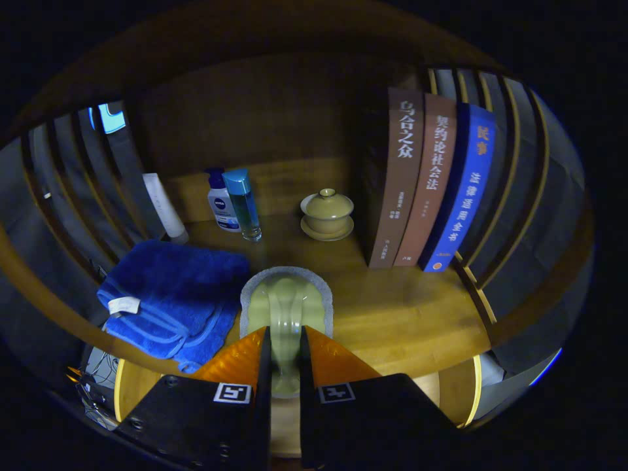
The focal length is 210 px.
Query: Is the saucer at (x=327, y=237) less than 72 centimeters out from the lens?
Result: yes
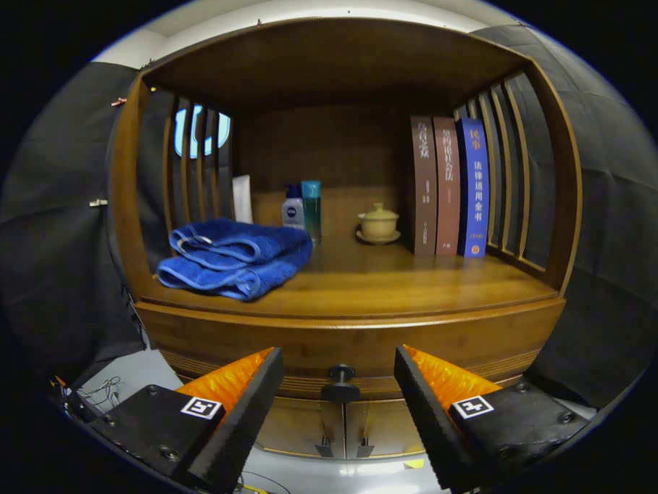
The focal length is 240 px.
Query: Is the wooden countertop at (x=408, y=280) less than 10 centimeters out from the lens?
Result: no
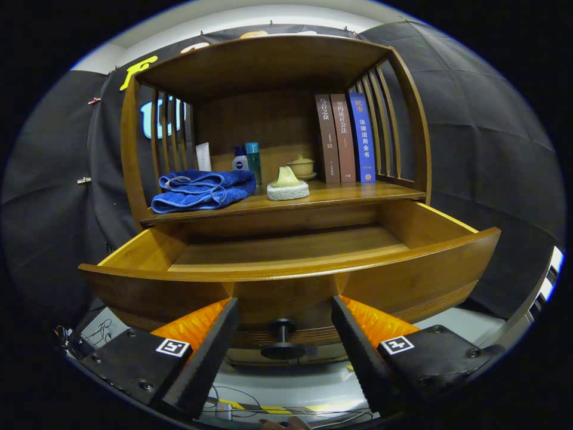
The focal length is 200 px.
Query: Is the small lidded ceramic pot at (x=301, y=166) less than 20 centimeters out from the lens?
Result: no
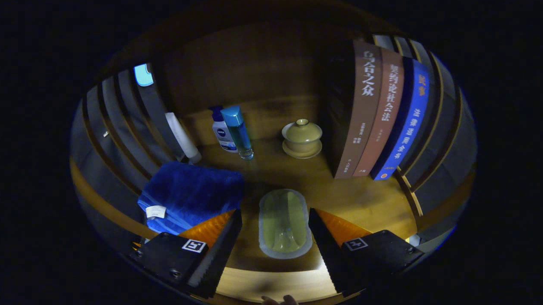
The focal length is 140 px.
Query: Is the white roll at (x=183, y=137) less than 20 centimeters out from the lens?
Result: no
